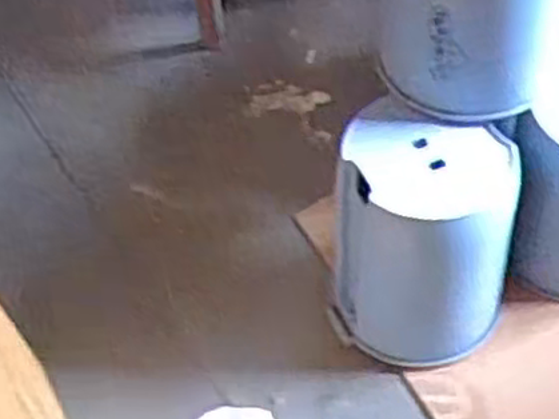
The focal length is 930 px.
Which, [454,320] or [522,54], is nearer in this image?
[522,54]

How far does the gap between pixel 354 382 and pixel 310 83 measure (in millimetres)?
883

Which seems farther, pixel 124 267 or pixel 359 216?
pixel 124 267

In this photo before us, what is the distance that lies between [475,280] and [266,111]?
0.738m

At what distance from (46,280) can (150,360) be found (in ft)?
0.816

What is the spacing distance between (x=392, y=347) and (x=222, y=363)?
0.483m

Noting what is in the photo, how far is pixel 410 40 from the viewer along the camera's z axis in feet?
3.965

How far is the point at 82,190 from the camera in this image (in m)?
1.891

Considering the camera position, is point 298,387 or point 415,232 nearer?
point 415,232

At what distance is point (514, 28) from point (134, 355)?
3.254 feet

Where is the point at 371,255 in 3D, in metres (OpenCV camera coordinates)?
(0.127, 0.064, 1.282)

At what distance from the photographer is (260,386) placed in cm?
146.0

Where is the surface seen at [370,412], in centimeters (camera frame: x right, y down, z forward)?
(13.9, 31.1, 141.7)

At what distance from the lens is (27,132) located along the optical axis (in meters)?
1.900

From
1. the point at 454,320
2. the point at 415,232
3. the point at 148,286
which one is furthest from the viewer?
the point at 148,286

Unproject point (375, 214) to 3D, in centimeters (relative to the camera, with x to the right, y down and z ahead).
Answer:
(12.6, 0.6, 121.6)

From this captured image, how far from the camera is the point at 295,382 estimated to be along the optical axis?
145.0 cm

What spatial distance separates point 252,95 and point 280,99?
0.058 meters

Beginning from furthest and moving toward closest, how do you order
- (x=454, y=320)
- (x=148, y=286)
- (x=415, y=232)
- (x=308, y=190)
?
1. (x=308, y=190)
2. (x=148, y=286)
3. (x=454, y=320)
4. (x=415, y=232)

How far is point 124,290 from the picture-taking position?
1768 millimetres

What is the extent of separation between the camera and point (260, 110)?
1913 millimetres

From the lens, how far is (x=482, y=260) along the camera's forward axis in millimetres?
1281

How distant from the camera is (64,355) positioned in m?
1.797
